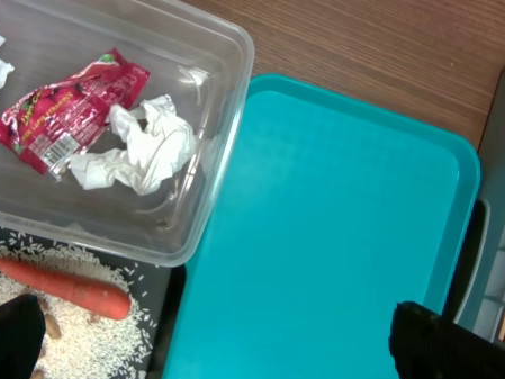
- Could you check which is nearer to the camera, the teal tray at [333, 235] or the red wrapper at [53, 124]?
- the red wrapper
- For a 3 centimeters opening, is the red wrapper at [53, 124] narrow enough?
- nope
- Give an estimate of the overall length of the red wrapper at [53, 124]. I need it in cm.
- 12.4 centimeters
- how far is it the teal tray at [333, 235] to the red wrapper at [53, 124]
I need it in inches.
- 12.0 inches
